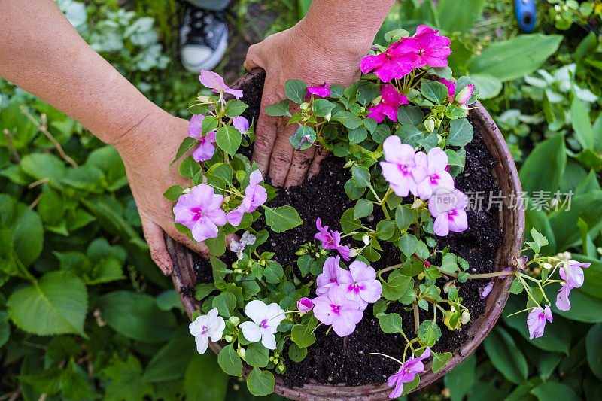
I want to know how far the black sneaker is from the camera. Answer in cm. 112.7 centimeters or so.
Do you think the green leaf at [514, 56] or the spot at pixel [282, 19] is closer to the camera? Pretty sure it's the green leaf at [514, 56].
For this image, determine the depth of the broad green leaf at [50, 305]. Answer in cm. Roughly 84.4 centimeters from the viewpoint.
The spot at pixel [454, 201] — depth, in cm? The camera is 56.8 centimeters from the spot at pixel [454, 201].
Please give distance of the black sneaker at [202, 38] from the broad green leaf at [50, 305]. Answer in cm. Just about 53.0 centimeters.
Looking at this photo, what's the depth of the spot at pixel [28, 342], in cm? 95.8 centimeters from the camera.
